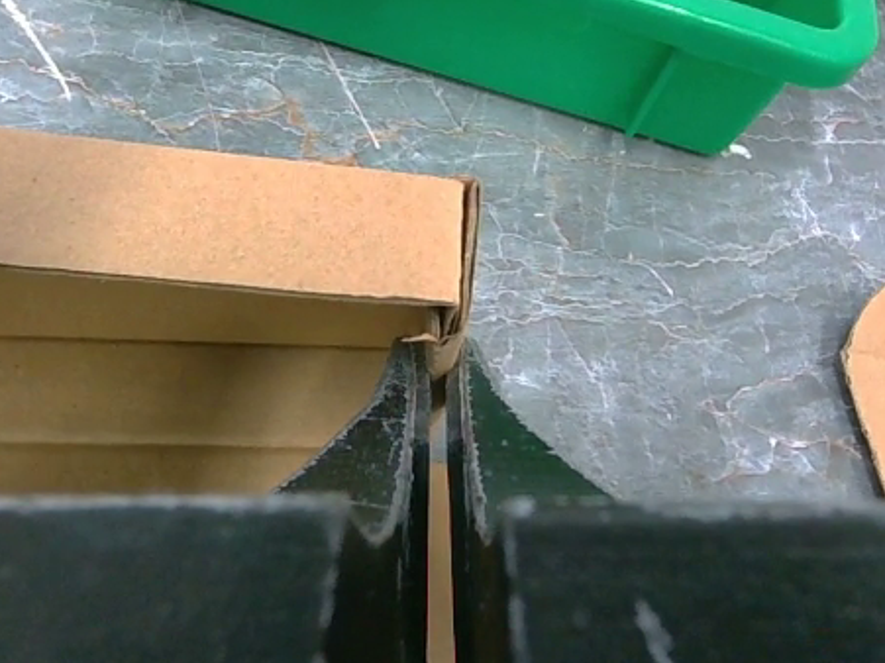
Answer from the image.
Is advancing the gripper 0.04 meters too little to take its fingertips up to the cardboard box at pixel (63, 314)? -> No
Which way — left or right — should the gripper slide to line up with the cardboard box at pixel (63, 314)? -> Left
